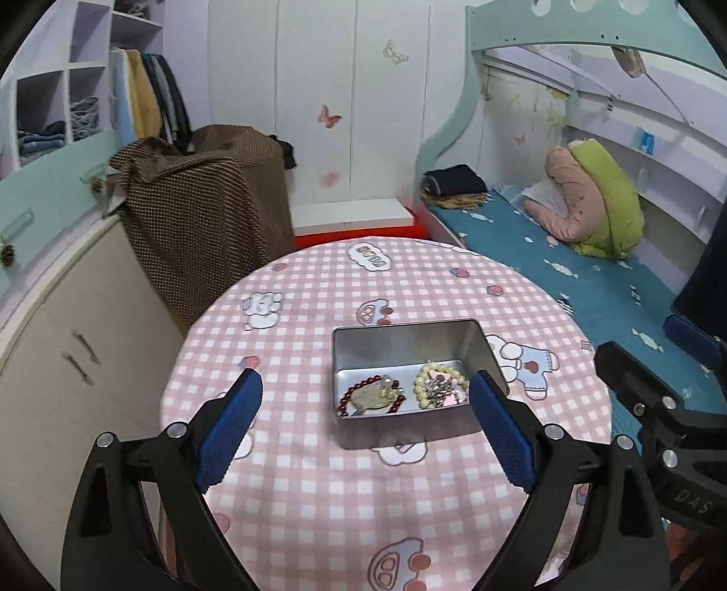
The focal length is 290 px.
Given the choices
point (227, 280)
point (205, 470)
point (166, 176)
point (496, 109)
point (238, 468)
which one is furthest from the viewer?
point (496, 109)

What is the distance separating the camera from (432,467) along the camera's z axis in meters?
0.216

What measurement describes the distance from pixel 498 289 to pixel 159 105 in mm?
1349

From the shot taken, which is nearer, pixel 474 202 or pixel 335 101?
pixel 335 101

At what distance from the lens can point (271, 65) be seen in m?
1.005

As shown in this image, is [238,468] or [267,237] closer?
[238,468]

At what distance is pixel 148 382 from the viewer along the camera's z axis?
0.727 metres

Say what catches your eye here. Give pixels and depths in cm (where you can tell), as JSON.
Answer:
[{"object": "pink checked cloth", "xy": [319, 497], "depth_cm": 19.5}, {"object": "cream pearl bracelet", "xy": [433, 383]}, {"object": "blue cover", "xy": [574, 274], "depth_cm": 95.4}, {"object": "pale pendant", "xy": [371, 398], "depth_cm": 26.7}, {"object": "silver metal tin", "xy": [403, 346], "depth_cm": 28.5}]

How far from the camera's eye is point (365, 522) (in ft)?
0.582

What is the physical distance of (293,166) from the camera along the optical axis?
4.205 ft

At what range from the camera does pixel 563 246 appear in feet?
3.758

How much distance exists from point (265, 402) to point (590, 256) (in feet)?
4.943

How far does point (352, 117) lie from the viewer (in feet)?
4.178

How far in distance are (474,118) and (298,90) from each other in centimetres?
99.1

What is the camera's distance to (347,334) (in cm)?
26.5

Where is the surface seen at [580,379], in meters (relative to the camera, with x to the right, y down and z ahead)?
(0.273, 0.107, 0.271)

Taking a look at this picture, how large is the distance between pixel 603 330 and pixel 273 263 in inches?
39.77

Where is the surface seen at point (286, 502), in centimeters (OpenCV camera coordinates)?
(-6.6, 17.5, 18.9)
